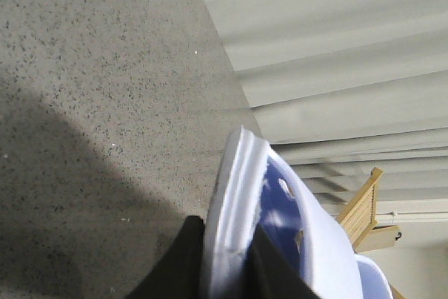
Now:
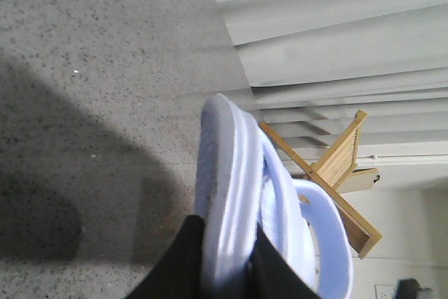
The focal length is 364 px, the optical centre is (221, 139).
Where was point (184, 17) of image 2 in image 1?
[205, 87]
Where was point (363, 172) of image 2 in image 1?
[384, 229]
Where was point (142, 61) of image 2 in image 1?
[168, 131]
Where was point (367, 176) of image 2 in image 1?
[389, 233]
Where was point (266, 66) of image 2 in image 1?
[281, 125]
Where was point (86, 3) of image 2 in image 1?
[124, 86]
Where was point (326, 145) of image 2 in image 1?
[344, 202]
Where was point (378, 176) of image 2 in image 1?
[399, 234]
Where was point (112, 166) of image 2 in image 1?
[140, 228]
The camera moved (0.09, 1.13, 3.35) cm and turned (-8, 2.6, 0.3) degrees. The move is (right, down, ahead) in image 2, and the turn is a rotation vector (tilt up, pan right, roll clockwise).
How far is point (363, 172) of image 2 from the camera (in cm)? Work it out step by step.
Match in image 1: (384, 229)
Lens distortion: small
Corrected for the turn = (384, 229) rotated by (8, -2.6, -0.3) degrees = (361, 175)
Disparity in y = 175 - 172 = 3 px, too small to triangulate
Estimated depth ~ 153.4 cm
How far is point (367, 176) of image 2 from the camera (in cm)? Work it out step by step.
Match in image 1: (389, 233)
Lens distortion: small
Corrected for the turn = (389, 233) rotated by (8, -2.6, -0.3) degrees = (366, 178)
Disparity in y = 178 - 176 = 2 px, too small to triangulate
Estimated depth ~ 158.1 cm
